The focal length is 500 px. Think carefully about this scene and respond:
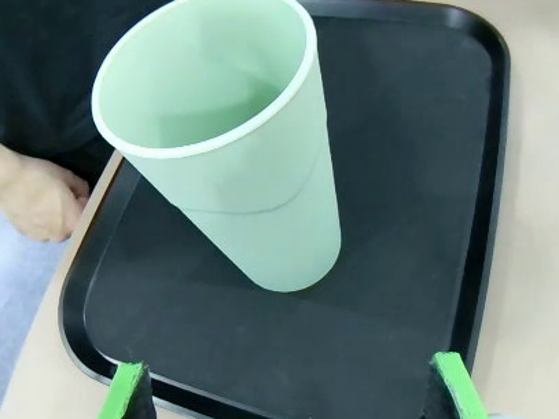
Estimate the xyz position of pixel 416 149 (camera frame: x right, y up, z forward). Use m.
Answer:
(0.091, 0.041, 0.321)

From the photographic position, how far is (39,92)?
1.419 ft

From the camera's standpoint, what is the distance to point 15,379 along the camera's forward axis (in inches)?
12.24

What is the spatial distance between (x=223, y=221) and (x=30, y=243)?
1567mm

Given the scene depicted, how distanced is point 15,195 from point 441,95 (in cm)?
42.4

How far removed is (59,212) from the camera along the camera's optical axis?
50.9 centimetres

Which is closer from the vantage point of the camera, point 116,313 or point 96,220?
point 116,313

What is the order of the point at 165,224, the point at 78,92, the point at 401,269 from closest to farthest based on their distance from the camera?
the point at 401,269
the point at 165,224
the point at 78,92

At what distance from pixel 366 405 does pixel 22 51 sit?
404mm

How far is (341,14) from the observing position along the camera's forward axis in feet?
1.32

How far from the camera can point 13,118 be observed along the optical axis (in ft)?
1.45

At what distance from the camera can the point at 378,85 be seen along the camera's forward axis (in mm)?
354

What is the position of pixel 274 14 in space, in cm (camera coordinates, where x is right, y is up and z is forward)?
(-0.2, 7.4, 18.0)

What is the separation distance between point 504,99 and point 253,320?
0.732 feet

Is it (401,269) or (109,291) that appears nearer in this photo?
(401,269)

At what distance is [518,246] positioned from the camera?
0.27 metres

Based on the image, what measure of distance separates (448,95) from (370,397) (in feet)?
0.70

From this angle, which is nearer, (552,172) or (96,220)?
(552,172)

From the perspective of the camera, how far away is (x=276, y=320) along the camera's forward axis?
0.29 meters

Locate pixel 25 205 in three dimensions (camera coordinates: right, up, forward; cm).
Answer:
(-27.3, 0.7, 48.8)

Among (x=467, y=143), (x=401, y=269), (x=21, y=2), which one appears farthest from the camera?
(x=21, y=2)

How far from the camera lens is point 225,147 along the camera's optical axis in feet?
0.50

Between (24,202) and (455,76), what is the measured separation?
1.427 ft
